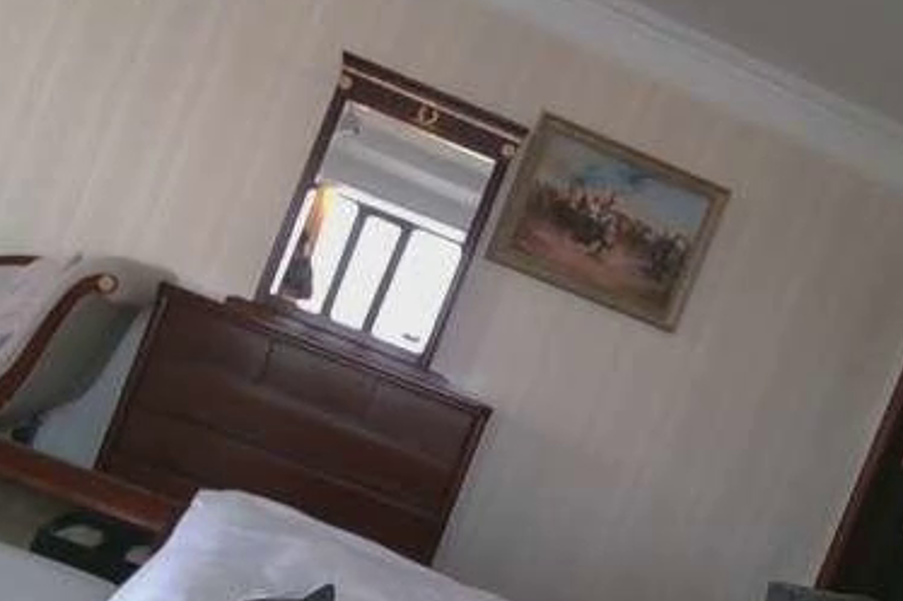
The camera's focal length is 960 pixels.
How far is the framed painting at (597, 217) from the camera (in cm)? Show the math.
Physical size ≈ 80.1 cm
Edge pixels: (513, 183), (701, 259)
Size in pixels = sqrt((701 - 513)^2 + (259 - 183)^2) = 203 px
Distance = focal length * physical size / size in pixels = 960 * 80.1 / 203 = 378.8 cm
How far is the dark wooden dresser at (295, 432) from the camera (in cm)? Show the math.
Physical size ≈ 115.4 cm
Edge pixels: (131, 370), (458, 494)
Size in pixels = sqrt((458 - 131)^2 + (494 - 370)^2) = 350 px
Distance = focal length * physical size / size in pixels = 960 * 115.4 / 350 = 316.5 cm
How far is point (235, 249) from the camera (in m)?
3.56
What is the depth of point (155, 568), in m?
1.33
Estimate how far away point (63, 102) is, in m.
3.46
